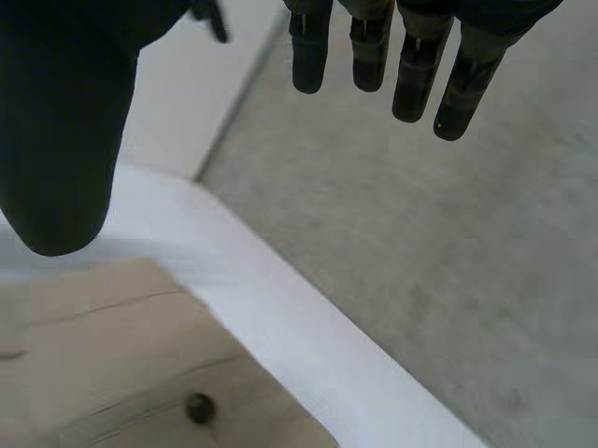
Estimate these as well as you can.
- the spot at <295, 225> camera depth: 29.5 inches
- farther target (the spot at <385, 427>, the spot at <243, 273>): the spot at <243, 273>
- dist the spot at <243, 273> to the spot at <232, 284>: 1.8 inches
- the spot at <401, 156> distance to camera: 25.4 inches
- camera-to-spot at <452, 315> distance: 22.3 inches
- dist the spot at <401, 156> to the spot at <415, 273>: 8.1 inches
